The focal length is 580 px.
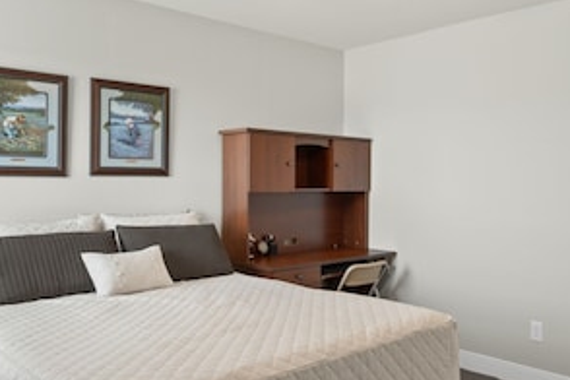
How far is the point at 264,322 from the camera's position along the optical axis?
2.54 metres

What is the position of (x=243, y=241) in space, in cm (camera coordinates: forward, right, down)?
(426, -29, 38)

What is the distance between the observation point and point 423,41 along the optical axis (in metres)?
4.54

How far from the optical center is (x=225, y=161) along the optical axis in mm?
4401

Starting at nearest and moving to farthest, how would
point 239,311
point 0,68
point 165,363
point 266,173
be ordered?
point 165,363, point 239,311, point 0,68, point 266,173

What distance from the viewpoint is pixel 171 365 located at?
197 cm

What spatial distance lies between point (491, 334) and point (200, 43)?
117 inches

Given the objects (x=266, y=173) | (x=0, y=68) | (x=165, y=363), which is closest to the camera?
(x=165, y=363)

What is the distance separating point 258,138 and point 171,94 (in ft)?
2.23

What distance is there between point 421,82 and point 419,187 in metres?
0.84

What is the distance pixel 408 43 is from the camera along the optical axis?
4.66 metres

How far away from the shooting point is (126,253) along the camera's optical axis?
3.42 m

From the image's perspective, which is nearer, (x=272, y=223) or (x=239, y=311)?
(x=239, y=311)

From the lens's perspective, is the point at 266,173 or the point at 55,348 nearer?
the point at 55,348

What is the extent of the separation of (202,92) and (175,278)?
144cm

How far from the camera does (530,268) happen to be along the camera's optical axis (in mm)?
3832

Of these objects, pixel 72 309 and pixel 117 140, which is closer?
pixel 72 309

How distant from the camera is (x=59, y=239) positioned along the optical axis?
3.28 m

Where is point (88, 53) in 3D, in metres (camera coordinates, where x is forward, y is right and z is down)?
(3.75, -1.21, -0.85)

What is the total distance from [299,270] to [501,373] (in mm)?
1599

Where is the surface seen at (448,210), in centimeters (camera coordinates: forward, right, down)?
(437, 127, 16)

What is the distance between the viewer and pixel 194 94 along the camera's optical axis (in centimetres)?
427

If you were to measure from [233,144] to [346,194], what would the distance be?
4.26 ft
